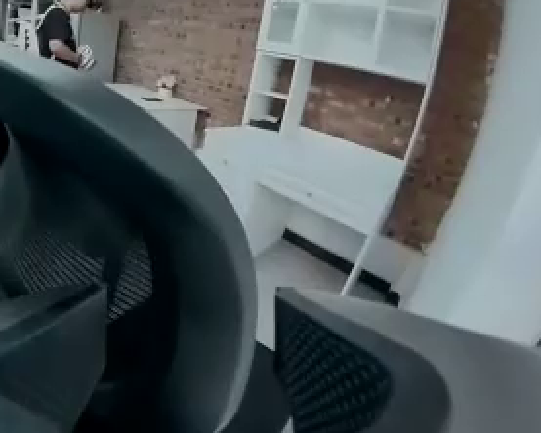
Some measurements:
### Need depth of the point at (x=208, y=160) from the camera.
Roughly 5.3 ft.

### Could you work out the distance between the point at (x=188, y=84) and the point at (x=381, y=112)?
Roughly 5.2 ft.

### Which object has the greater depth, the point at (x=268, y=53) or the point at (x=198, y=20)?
The point at (x=198, y=20).

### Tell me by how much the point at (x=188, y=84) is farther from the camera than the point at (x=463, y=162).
Roughly 2.4 ft.

